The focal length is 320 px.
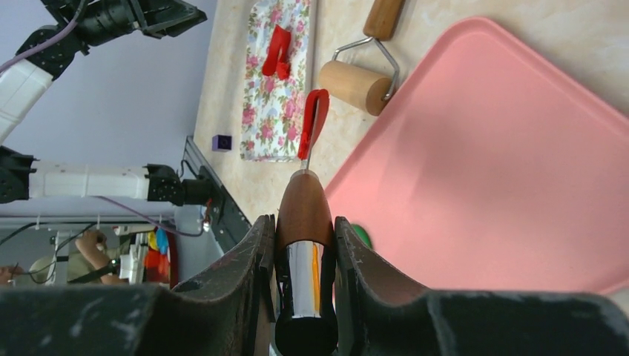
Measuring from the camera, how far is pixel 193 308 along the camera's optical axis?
0.137 ft

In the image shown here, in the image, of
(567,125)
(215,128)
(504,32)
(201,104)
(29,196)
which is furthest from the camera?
(201,104)

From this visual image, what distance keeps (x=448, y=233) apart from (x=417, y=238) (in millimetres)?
32

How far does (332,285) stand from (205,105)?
2.824 feet

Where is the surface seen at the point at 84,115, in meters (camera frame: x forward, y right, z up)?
(0.842, -0.611, 0.172)

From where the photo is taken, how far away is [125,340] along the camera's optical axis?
0.101 ft

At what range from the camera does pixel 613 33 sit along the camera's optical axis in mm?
197

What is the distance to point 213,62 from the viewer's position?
0.842 m

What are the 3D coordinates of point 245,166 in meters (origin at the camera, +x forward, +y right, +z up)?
(0.642, -0.139, 0.027)

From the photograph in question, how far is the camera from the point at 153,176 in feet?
2.216

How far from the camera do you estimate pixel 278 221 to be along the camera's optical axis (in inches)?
5.50

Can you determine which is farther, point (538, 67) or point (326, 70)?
point (326, 70)

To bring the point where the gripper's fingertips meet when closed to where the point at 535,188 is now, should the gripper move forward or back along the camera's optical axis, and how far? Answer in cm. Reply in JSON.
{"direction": "forward", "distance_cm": 7.5}

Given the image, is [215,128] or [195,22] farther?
[215,128]

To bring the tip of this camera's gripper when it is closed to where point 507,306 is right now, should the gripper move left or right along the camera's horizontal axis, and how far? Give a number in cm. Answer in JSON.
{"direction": "right", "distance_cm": 2.4}

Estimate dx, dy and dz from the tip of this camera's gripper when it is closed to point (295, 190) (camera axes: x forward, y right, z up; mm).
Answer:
(7, -5, 15)

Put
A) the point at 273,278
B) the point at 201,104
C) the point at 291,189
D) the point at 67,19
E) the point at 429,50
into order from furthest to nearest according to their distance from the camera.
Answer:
the point at 201,104
the point at 67,19
the point at 429,50
the point at 291,189
the point at 273,278

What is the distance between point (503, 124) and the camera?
243mm

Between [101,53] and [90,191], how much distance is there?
1.289ft

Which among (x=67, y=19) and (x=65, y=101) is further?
(x=65, y=101)

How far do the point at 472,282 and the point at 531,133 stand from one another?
12.2 centimetres

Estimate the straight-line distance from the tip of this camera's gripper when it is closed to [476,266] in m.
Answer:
0.177

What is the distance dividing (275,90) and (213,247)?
0.406 meters

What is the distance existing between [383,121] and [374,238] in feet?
0.410

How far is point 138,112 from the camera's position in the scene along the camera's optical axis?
2.973 ft

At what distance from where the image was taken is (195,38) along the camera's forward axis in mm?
894

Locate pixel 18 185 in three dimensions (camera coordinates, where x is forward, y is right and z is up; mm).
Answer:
(549, -514, -10)
